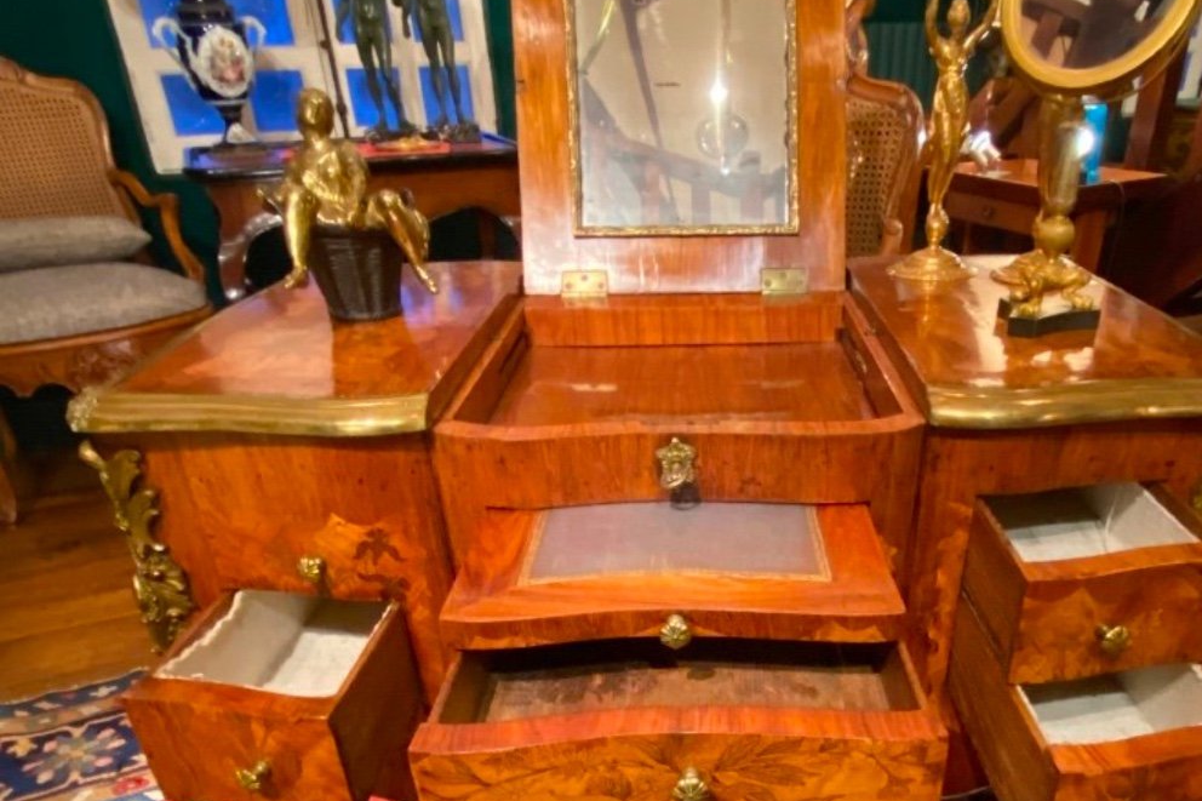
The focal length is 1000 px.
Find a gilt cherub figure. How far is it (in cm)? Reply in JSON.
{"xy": [339, 194], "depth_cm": 82.4}
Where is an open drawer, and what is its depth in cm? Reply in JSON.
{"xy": [680, 737], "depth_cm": 66.5}
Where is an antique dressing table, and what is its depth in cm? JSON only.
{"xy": [682, 456], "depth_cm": 76.9}
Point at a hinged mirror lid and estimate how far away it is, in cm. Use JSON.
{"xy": [680, 41], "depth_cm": 95.3}
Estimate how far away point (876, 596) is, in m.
0.693
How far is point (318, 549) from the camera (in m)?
0.798
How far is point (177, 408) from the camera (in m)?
0.737
